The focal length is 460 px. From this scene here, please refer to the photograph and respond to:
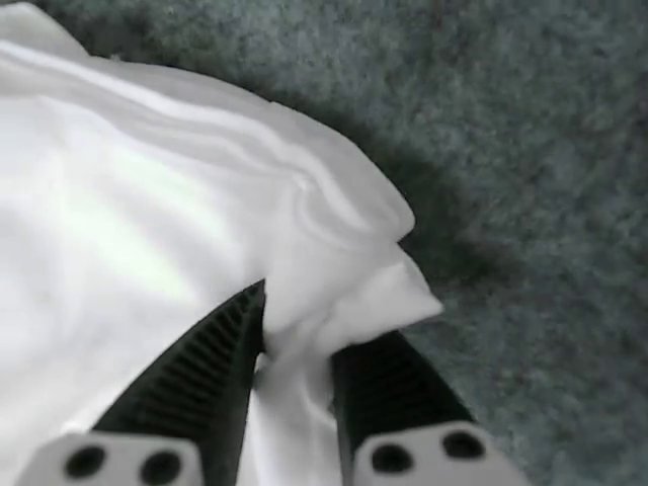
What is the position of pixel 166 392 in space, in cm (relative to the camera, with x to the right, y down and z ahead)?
(-3.0, 3.1, 9.2)

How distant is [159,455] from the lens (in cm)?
7.4

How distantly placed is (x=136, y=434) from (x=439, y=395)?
2.24 inches

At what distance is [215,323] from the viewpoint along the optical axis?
0.365 ft

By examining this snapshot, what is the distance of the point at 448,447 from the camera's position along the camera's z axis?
3.04 inches

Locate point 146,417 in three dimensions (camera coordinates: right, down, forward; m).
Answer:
(-0.032, 0.033, 0.085)

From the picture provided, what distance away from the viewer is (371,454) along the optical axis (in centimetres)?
7.4

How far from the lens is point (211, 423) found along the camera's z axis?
0.09 meters

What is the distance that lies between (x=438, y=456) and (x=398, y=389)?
2.0cm

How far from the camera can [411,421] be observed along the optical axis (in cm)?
8.5

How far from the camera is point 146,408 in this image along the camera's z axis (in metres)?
0.09

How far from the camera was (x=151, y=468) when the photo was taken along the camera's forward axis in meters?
0.07

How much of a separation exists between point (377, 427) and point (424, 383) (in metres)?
0.02

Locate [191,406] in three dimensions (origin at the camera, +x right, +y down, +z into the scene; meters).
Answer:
(-0.024, 0.033, 0.090)

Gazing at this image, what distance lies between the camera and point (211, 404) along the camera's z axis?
0.09 metres
